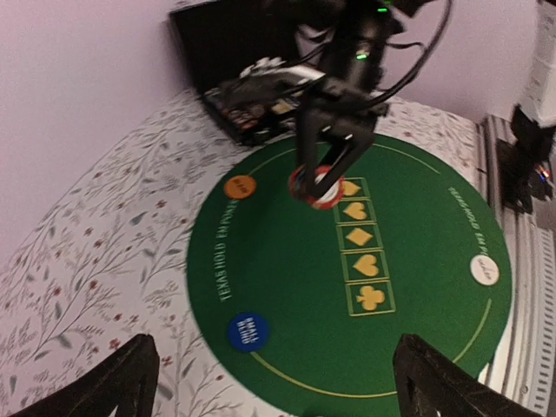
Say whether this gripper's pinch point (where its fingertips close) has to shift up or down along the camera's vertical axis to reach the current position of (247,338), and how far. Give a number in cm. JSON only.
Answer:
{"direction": "down", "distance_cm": 10.1}

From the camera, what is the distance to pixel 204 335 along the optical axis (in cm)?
32.2

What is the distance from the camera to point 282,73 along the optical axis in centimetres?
23.6

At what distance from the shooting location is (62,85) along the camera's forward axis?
419 millimetres

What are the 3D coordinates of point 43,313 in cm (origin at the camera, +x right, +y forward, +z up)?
(-35.9, 33.9, -16.8)

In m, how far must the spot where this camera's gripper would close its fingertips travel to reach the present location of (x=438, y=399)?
0.055

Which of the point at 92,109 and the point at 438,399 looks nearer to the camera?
the point at 438,399

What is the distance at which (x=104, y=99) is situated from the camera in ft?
1.696

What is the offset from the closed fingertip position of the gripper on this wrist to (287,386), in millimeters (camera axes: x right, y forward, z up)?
(12, 186, -145)

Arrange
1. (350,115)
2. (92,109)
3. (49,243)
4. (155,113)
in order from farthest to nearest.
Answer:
(155,113), (92,109), (49,243), (350,115)

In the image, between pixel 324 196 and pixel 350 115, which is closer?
pixel 350 115

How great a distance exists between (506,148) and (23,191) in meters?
0.960

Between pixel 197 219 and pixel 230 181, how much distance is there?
8.5 cm

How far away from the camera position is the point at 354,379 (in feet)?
0.910

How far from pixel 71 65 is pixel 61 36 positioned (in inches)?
2.46

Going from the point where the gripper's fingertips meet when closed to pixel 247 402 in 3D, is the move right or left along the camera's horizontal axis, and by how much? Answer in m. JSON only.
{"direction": "left", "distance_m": 0.031}

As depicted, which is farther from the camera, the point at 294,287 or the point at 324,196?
the point at 294,287

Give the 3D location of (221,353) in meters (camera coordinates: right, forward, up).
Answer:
(-0.061, 0.307, -0.170)

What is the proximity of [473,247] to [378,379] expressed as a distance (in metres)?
0.235

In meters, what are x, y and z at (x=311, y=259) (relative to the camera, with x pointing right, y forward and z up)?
(0.047, 0.378, -0.071)

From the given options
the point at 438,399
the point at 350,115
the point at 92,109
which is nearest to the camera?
the point at 438,399

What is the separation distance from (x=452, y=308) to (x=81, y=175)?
27.27 inches

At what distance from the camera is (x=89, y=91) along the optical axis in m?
0.477

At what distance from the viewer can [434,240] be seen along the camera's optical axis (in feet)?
1.241

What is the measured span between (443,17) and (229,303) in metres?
0.684

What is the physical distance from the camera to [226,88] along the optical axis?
0.790 ft

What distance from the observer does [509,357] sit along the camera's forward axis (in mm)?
257
